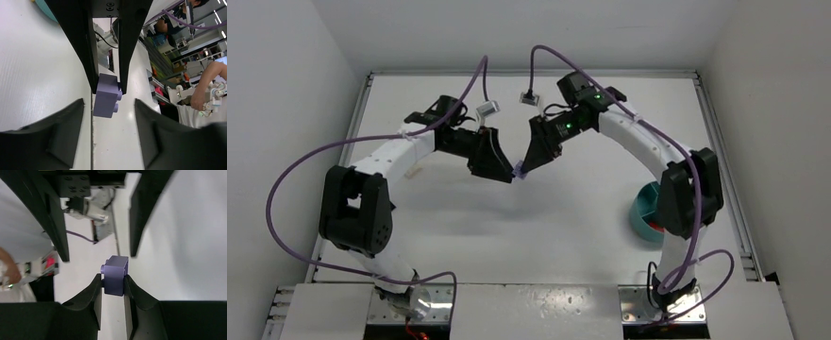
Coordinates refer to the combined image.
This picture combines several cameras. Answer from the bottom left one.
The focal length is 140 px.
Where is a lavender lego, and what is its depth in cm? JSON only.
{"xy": [115, 274], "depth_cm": 13.1}
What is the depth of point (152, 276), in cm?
36.0
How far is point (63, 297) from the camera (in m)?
0.754
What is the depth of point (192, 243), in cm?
29.5
